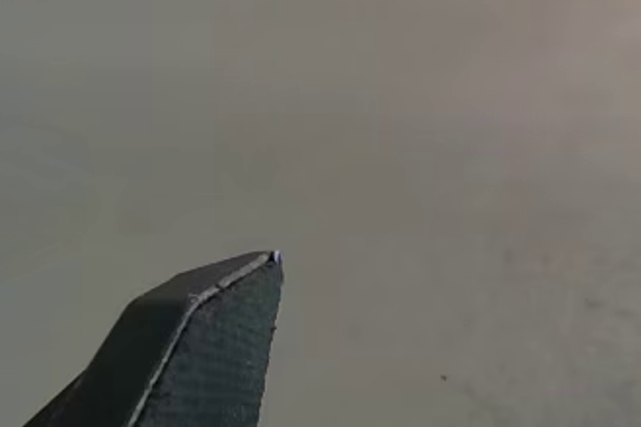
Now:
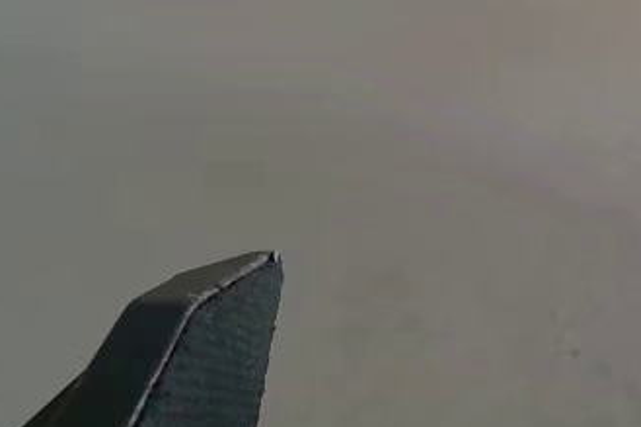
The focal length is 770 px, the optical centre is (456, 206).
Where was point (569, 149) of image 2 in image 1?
[464, 158]
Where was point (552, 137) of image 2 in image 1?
[446, 147]
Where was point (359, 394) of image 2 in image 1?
out of view
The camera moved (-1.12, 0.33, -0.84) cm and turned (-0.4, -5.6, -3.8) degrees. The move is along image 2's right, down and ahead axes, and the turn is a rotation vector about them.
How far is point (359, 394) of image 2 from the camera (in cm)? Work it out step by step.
In image 1: out of view, so can't triangulate
Depth by eye: about 18.7 cm
